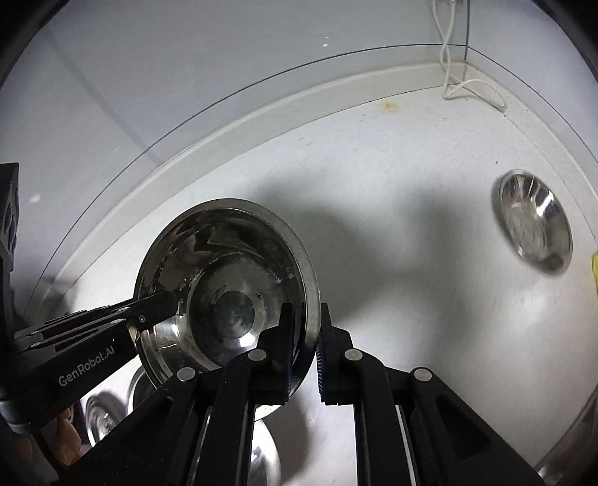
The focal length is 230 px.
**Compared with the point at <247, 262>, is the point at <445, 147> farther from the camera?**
Yes

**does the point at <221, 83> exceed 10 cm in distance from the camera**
Yes

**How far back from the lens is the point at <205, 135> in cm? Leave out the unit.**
27.1

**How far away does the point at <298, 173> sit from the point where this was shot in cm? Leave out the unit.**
28.1

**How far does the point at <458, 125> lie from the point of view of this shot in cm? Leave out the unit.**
24.1

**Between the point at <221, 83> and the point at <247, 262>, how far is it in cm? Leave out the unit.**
22.8

